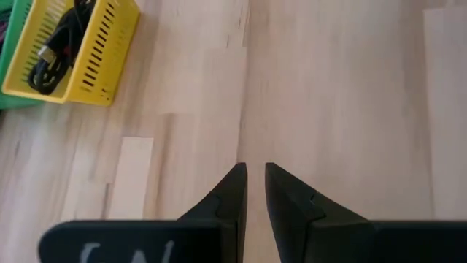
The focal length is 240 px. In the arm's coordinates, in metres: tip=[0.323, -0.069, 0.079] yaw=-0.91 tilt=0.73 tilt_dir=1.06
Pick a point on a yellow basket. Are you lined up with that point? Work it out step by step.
Yellow basket: at (88, 85)
Going straight down, the gripper lands at: (285, 189)
Error right in the picture ≈ -0.180 m
Error up in the picture ≈ 0.104 m
Picture right, in the arm's axes = (cos(yaw), sin(yaw)) = (cos(-0.91), sin(-0.91)) = (0.614, -0.790)
Picture up, in the arm's axes = (-sin(yaw), cos(yaw)) = (0.790, 0.614)
Move = error right * picture right + error up * picture up = -0.180 * (0.614, -0.790) + 0.104 * (0.790, 0.614) = (-0.028, 0.206) m
Goal = tip + move = (0.323, -0.069) + (-0.028, 0.206) = (0.295, 0.137) m
Distance to move = sqrt((-0.028)^2 + 0.206^2) = 0.208 m
Lined up (within 0.02 m)? 0.208 >= 0.02, so no
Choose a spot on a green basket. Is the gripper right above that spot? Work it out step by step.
Green basket: at (17, 101)
Going straight down, the gripper lands at: (285, 189)
Error right in the picture ≈ -0.330 m
Error up in the picture ≈ 0.118 m
Picture right, in the arm's axes = (cos(yaw), sin(yaw)) = (cos(-0.91), sin(-0.91)) = (0.614, -0.790)
Picture up, in the arm's axes = (-sin(yaw), cos(yaw)) = (0.790, 0.614)
Move = error right * picture right + error up * picture up = -0.330 * (0.614, -0.790) + 0.118 * (0.790, 0.614) = (-0.109, 0.333) m
Goal = tip + move = (0.323, -0.069) + (-0.109, 0.333) = (0.214, 0.264) m
Distance to move = sqrt((-0.109)^2 + 0.333^2) = 0.350 m
Lined up (within 0.02 m)? 0.350 >= 0.02, so no
